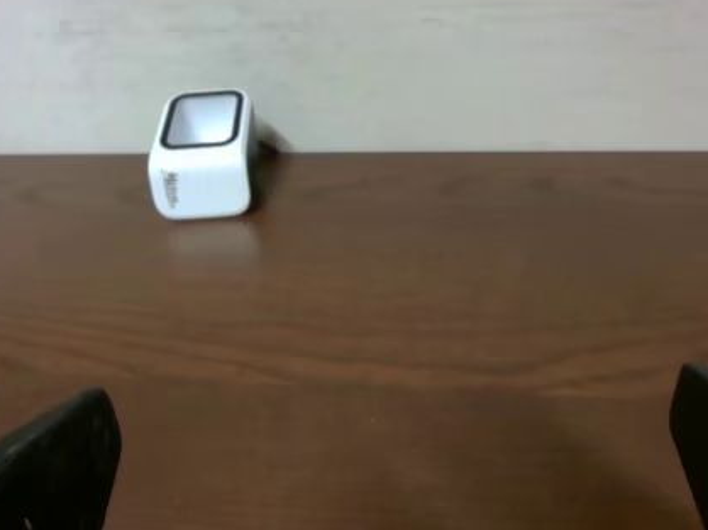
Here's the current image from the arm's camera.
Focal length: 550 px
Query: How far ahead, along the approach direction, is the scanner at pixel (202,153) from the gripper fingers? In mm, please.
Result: ~386 millimeters
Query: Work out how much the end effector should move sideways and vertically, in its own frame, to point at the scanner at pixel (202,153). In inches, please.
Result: left 6.2 inches, down 2.7 inches
